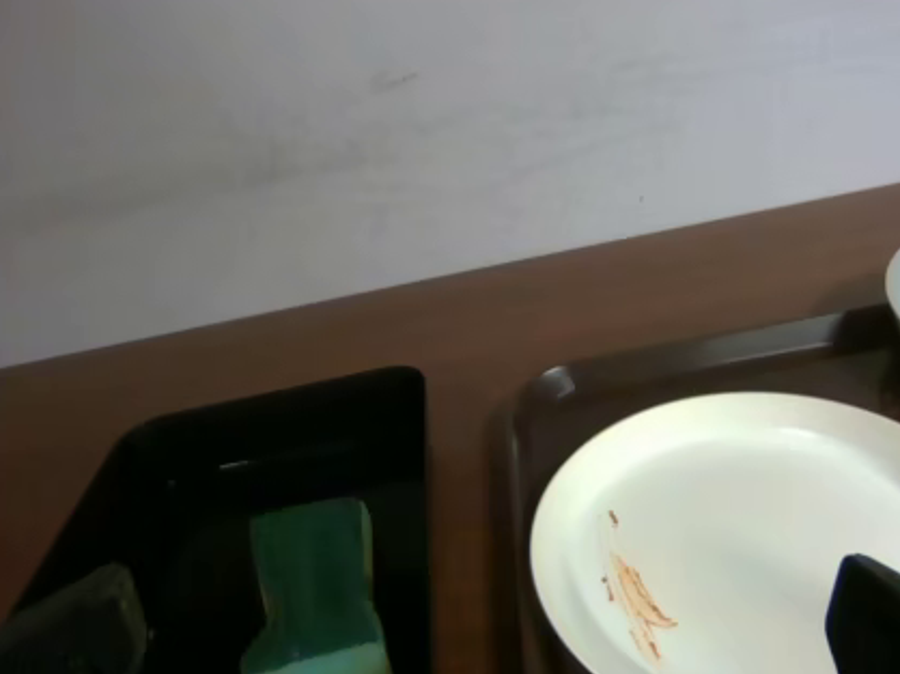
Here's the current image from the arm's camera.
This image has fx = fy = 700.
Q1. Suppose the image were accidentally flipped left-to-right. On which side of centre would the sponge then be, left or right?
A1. right

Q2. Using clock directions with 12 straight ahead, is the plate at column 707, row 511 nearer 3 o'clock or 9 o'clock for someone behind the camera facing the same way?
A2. 3 o'clock

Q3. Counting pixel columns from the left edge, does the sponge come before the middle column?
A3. yes

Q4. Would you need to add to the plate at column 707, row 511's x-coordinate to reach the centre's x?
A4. no

